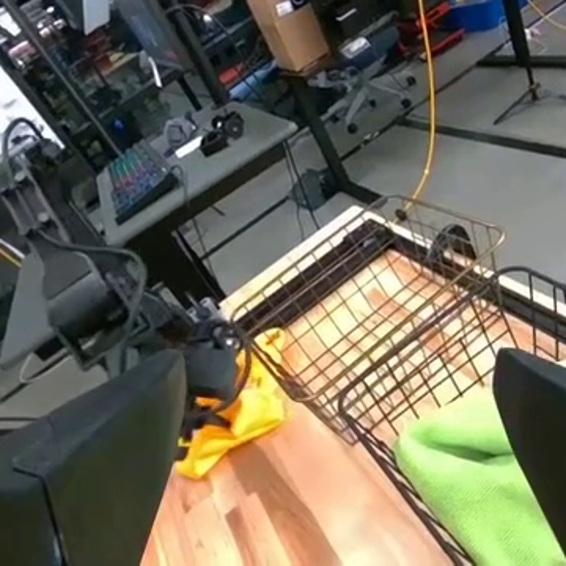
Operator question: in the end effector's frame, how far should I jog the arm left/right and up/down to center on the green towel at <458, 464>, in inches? To center the green towel at <458, 464> on the tool axis, the gripper moves 4.1 in to the right and 7.6 in down.
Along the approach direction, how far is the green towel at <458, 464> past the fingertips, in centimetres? About 20.0 cm.
